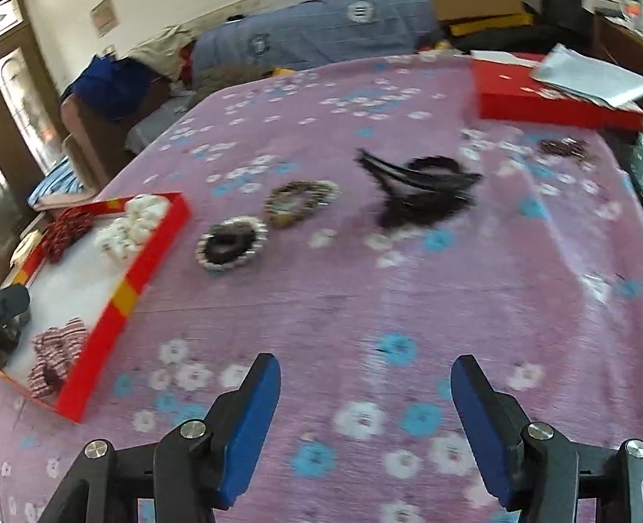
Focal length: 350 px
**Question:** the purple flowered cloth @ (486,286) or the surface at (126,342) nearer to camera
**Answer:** the purple flowered cloth @ (486,286)

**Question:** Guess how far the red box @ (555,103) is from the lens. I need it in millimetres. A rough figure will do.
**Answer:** 325 millimeters

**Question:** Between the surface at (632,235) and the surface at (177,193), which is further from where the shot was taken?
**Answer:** the surface at (177,193)

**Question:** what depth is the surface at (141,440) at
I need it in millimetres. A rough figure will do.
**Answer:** 203 millimeters

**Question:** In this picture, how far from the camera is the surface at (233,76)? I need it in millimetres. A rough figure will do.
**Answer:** 1661 millimeters

